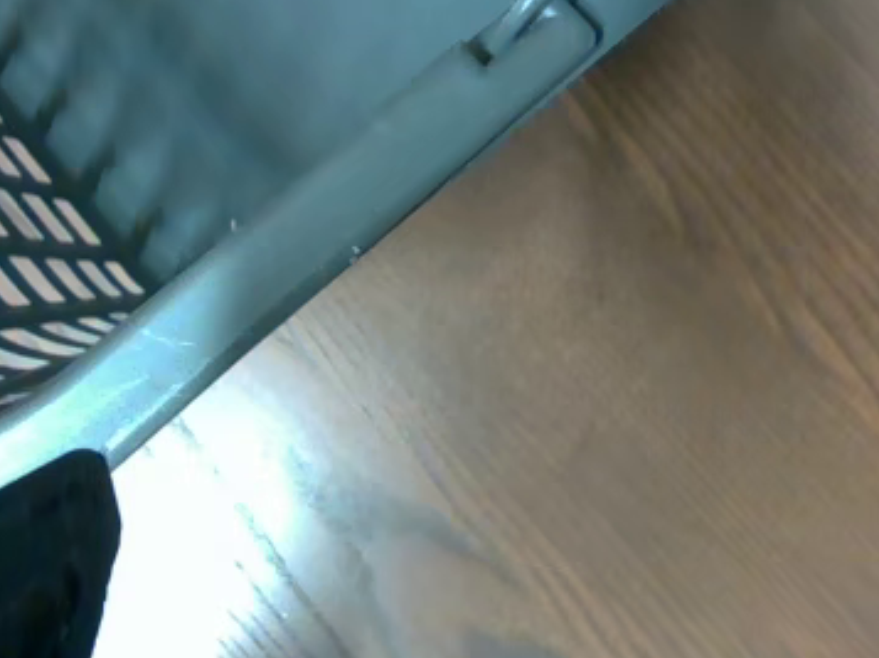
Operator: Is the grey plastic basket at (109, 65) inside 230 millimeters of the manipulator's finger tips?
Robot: no
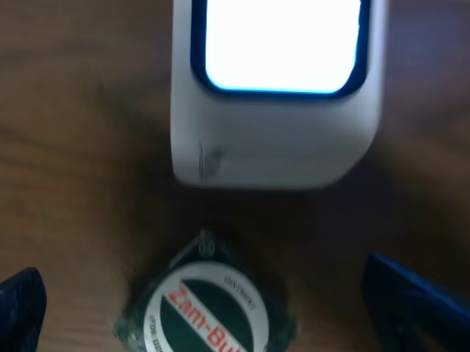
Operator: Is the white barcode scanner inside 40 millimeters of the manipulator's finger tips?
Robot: no
